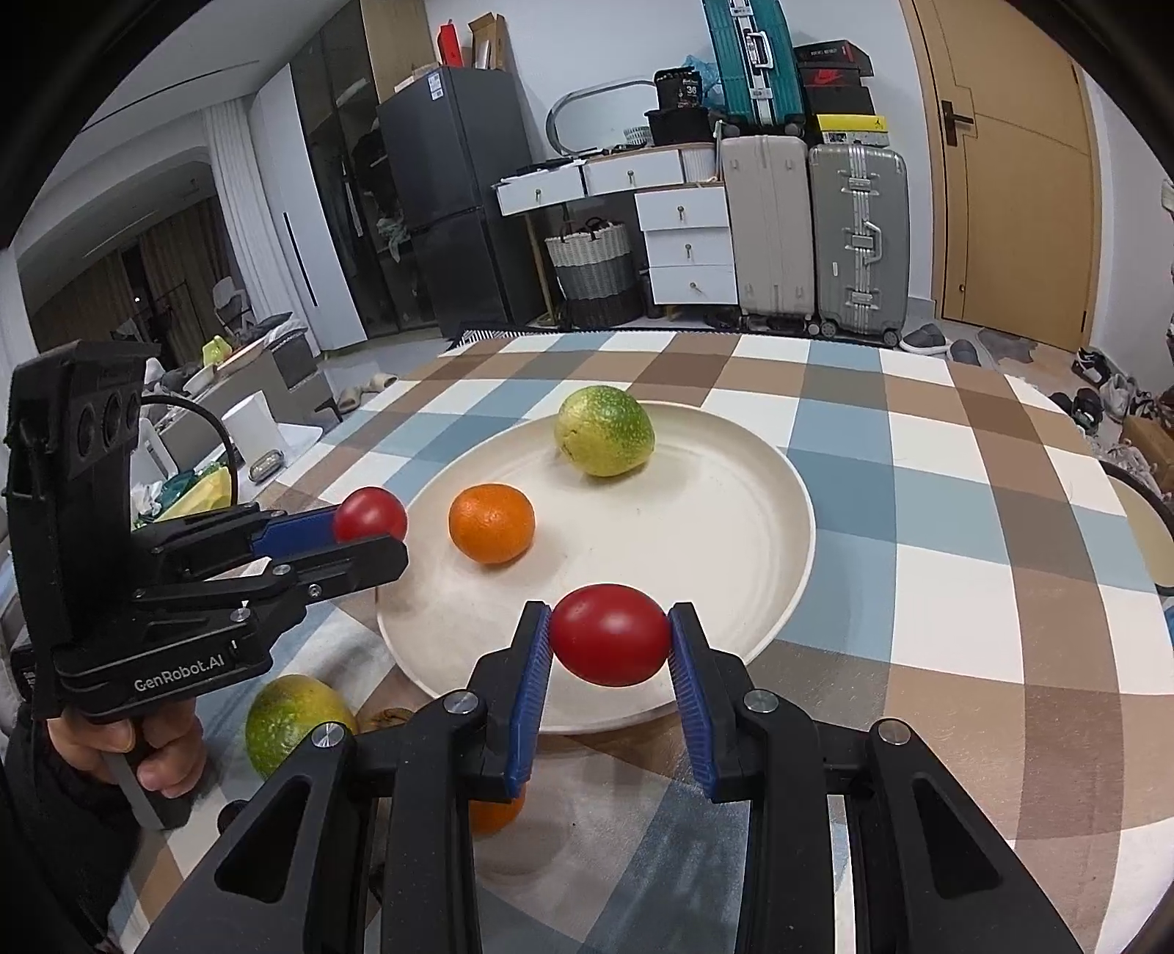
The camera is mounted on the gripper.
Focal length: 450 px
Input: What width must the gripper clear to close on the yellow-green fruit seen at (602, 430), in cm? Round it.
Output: 5 cm
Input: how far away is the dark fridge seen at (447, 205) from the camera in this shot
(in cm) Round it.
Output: 166 cm
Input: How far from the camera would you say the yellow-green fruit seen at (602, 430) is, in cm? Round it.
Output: 22 cm
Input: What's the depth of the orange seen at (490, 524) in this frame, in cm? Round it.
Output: 20 cm
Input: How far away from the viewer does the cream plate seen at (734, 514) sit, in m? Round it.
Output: 0.21 m
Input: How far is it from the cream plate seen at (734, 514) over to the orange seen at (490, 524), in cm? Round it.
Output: 11 cm
